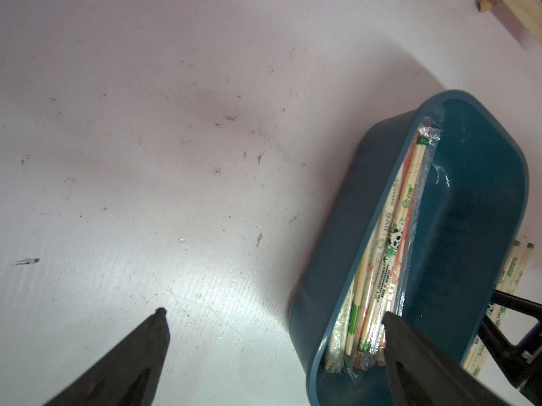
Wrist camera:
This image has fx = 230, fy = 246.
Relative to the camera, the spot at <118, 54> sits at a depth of 140 millimetres.
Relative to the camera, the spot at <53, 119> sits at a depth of 134 millimetres.
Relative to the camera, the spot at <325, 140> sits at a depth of 196 millimetres.
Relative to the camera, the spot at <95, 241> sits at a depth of 151 millimetres.
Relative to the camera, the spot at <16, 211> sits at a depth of 135 millimetres.
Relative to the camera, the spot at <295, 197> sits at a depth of 195 millimetres.
